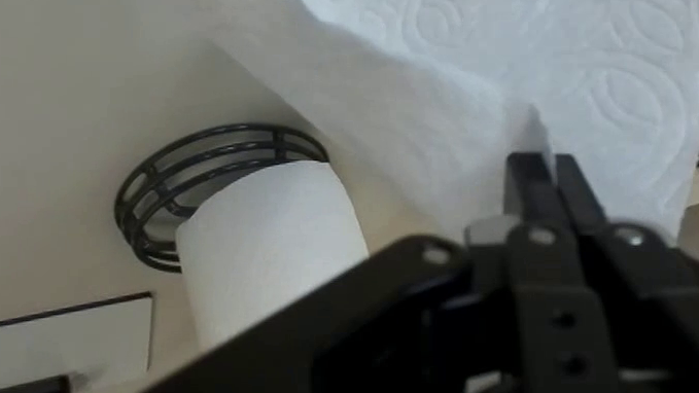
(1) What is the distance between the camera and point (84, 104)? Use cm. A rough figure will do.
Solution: It's about 47 centimetres away.
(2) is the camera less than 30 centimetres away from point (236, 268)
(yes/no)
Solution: No
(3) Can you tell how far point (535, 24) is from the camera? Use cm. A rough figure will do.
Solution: 18 centimetres or so.
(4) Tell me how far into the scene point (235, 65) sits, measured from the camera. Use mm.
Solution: I'd say 480 millimetres.
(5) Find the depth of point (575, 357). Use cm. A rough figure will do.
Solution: 9 centimetres from the camera.
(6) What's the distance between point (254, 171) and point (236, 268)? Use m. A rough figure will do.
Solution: About 0.08 metres, straight-line.
